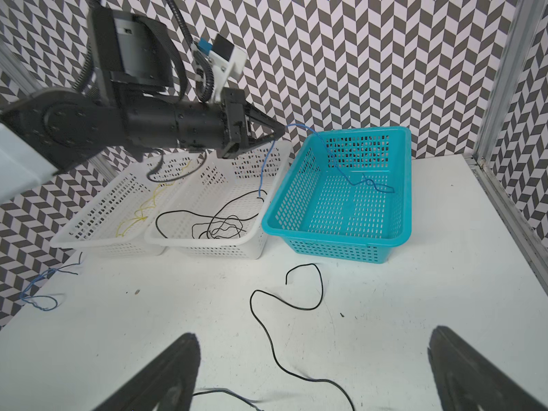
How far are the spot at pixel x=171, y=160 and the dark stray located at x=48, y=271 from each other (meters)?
approximately 0.455 metres
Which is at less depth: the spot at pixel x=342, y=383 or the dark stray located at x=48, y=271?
the spot at pixel x=342, y=383
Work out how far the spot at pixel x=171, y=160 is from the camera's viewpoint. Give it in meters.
approximately 0.799 metres
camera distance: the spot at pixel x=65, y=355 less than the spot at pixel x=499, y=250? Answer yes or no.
no
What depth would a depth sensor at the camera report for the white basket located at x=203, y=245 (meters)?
approximately 0.479 metres
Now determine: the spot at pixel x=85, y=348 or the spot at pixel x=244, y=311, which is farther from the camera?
the spot at pixel x=85, y=348
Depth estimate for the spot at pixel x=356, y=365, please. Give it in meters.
approximately 0.324 metres
